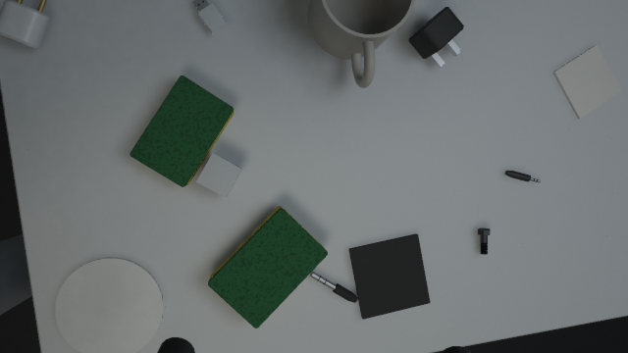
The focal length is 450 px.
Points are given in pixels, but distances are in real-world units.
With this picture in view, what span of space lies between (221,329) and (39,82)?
0.975 ft

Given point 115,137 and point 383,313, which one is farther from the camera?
point 383,313

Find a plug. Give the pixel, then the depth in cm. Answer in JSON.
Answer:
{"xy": [336, 287], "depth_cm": 46.7}

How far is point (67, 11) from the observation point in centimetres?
43.1

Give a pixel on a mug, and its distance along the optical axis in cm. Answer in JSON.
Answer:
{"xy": [360, 22], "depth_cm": 46.6}

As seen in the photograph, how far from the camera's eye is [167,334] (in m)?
0.452

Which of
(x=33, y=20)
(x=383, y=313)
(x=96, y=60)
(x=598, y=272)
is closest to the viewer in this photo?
(x=33, y=20)

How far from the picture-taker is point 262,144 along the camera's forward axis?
46.0 cm

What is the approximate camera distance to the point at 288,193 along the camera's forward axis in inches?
18.30

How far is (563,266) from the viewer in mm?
510

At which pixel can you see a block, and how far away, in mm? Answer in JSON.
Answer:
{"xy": [219, 175], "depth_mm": 424}

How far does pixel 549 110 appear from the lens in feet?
1.648

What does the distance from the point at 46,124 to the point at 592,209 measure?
583mm

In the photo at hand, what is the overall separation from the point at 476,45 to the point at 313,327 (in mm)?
348

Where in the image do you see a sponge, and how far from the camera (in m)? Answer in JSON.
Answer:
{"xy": [267, 267], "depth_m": 0.433}

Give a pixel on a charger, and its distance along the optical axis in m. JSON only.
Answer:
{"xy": [438, 36], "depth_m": 0.436}

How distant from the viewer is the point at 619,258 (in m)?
0.520

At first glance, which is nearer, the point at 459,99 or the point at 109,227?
the point at 109,227

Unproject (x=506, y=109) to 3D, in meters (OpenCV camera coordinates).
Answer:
(0.211, -0.074, 0.495)

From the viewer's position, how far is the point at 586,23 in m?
0.506

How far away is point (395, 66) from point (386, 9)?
0.192 feet

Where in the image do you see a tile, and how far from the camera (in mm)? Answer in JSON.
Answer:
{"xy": [390, 276], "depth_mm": 476}

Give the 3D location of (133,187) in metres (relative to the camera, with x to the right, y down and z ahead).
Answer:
(-0.177, 0.011, 0.443)
